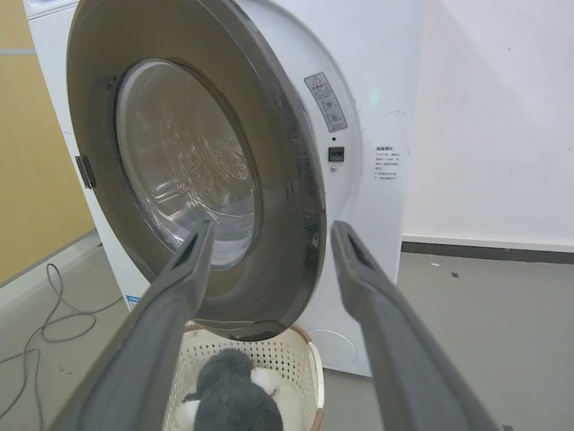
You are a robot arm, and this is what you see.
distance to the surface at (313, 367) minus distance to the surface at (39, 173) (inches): -18.2
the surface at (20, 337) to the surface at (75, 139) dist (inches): 27.0
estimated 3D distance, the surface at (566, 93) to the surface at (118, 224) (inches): 42.2
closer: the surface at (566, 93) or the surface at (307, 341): surface at (307, 341)
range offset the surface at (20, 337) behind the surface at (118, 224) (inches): 9.0
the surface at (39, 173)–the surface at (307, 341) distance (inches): 42.2
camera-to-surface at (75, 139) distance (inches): 19.1
